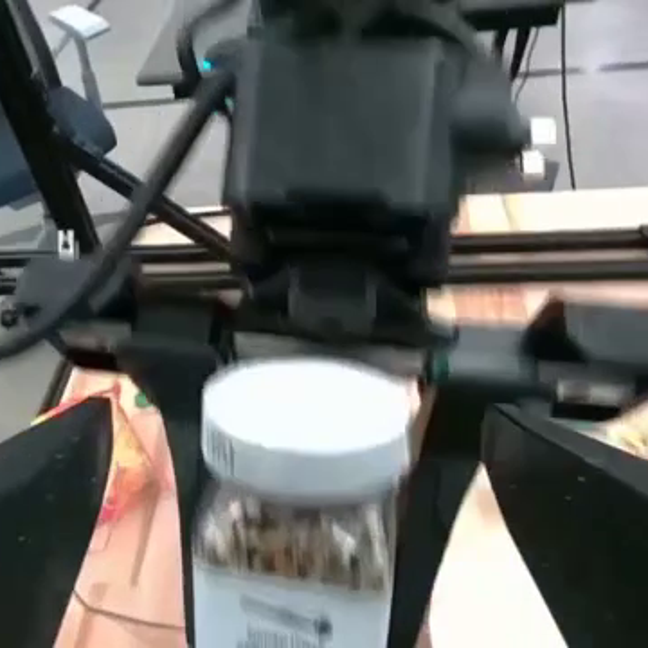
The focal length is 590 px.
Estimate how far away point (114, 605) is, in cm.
50.9
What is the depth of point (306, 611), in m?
0.117
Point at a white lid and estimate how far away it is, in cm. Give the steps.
Pixel: (305, 414)
Edge pixels: (202, 431), (407, 431)
Apparent size = 407 − 202 = 205 px
True size ≈ 4.1 cm
Distance = focal length × true size ÷ apparent size = 590 × 4.1 ÷ 205 = 11.8 cm
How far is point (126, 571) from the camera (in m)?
0.528
